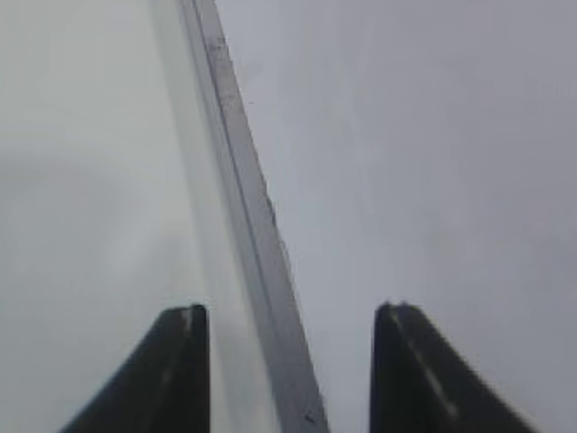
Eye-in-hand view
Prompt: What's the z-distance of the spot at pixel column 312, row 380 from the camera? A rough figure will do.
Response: 14 inches

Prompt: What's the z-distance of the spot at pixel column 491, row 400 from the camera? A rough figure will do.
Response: 4 inches

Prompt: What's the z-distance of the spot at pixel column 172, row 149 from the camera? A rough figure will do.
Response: 17 inches

